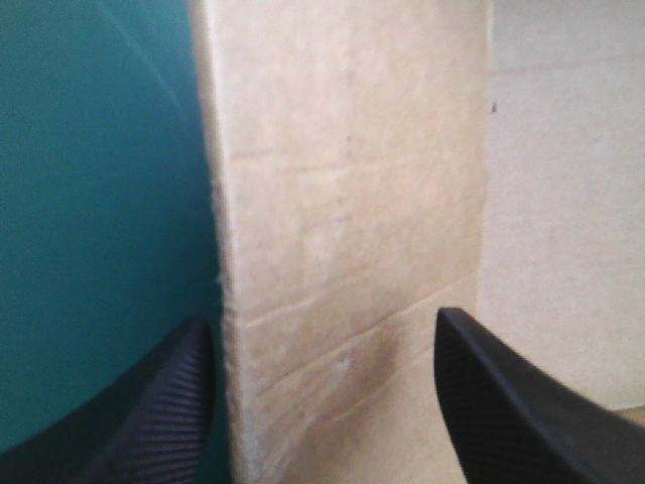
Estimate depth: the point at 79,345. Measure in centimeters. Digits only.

20.7

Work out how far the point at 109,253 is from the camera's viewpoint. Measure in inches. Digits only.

7.9

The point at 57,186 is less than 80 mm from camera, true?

no

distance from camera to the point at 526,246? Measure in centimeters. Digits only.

20.9

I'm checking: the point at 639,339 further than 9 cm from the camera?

yes

